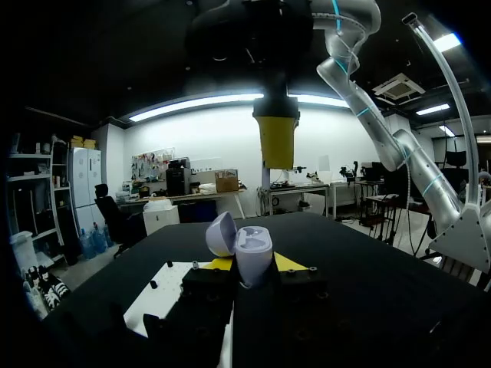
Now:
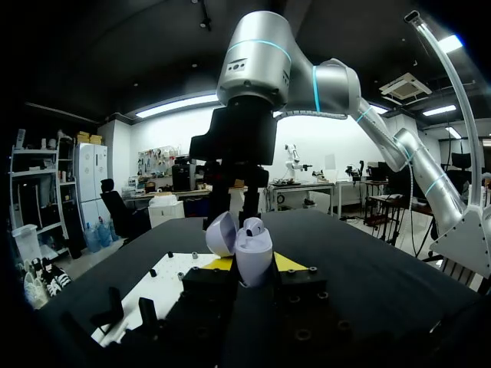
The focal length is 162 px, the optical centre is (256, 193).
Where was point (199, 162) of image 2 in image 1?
[192, 166]
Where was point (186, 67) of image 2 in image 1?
[181, 69]
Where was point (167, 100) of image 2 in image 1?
[161, 104]
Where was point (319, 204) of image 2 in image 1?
[314, 205]
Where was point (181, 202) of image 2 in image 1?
[175, 207]
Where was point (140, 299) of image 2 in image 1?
[145, 316]
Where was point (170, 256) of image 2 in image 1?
[170, 265]
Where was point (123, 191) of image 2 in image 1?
[118, 196]
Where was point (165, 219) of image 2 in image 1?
[160, 225]
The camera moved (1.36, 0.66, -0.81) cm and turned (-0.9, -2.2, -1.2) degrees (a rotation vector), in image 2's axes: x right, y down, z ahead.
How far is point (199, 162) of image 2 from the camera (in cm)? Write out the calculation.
In image 1: (192, 166)
Lens distortion: small
With the camera's turn undone = (192, 166) rotated by (0.9, 2.2, 1.2) degrees = (200, 163)
Disparity in x = 200 - 199 = 1 px, too small to triangulate
Depth ≈ 295.3 cm
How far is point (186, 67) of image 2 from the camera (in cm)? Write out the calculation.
In image 1: (181, 69)
Lens distortion: too large to triangulate
Depth ≈ 220.3 cm
